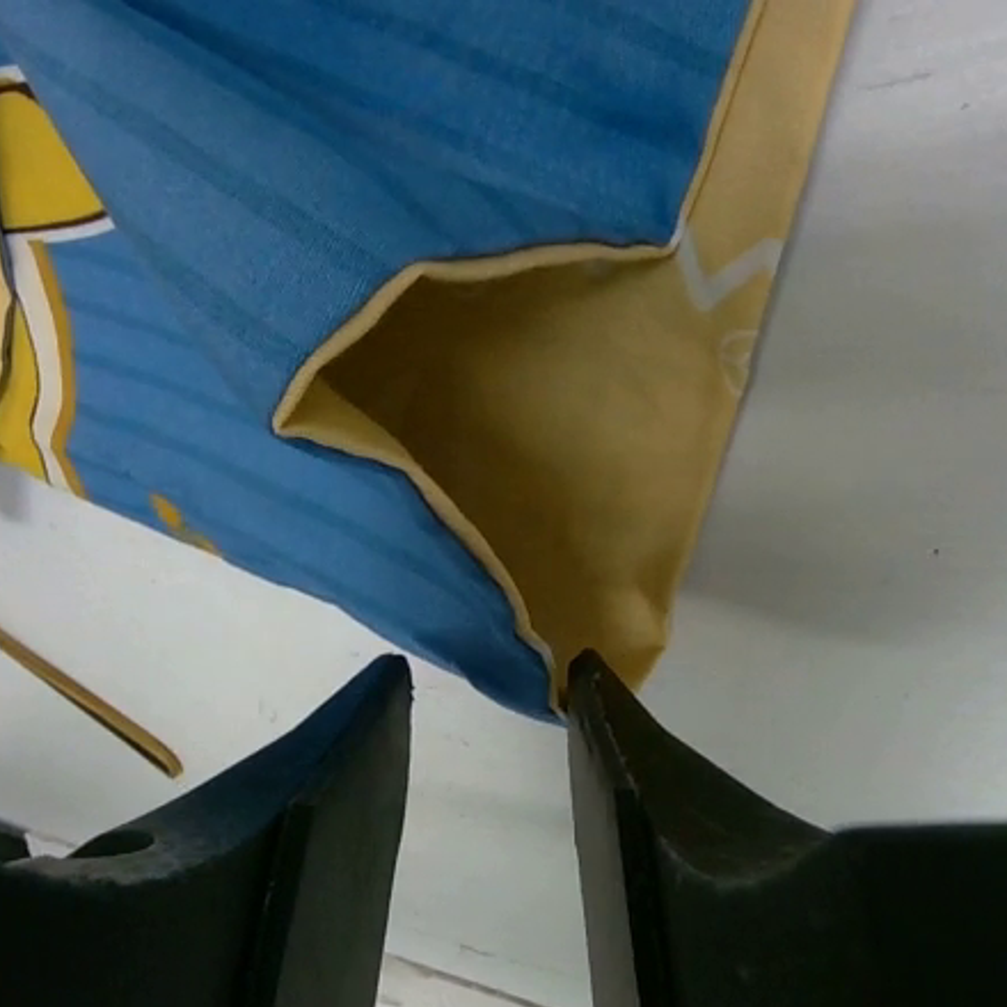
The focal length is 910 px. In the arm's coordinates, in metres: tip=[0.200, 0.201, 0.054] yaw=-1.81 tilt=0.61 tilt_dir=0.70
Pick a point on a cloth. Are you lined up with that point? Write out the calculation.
Cloth: at (390, 280)
Going straight down, the gripper lands at: (496, 663)
Gap right in the picture ≈ 0.000 m
Gap up in the picture ≈ 0.068 m
Picture right, in the arm's axes = (cos(yaw), sin(yaw)) = (cos(-1.81), sin(-1.81)) = (-0.237, -0.972)
Picture up, in the arm's axes = (-sin(yaw), cos(yaw)) = (0.972, -0.237)
Move = gap right * picture right + gap up * picture up = 0.000 * (-0.237, -0.972) + 0.068 * (0.972, -0.237) = (0.066, -0.016) m
Goal = tip + move = (0.200, 0.201) + (0.066, -0.016) = (0.266, 0.185) m
Distance to move = sqrt(0.066^2 + (-0.016)^2) = 0.068 m
Lined up (within 0.02 m)? 0.068 >= 0.02, so no
